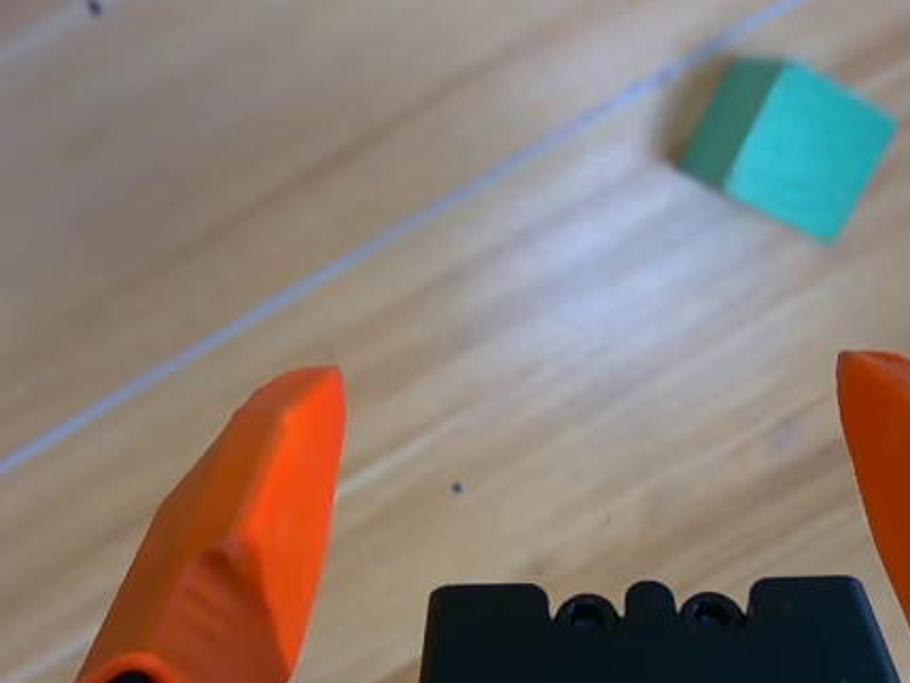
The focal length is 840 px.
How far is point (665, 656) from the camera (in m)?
0.07
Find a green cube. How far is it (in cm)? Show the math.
Pixel: (790, 145)
Edges: (710, 102), (866, 180)
Span in pixels = sqrt((866 - 710)**2 + (180 - 102)**2) = 174 px
True span ~ 5.3 cm
Distance from the camera = focal length * true span / span in pixels = 840 * 5.3 / 174 = 25.6 cm
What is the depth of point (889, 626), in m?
0.35
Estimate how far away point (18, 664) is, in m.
0.29
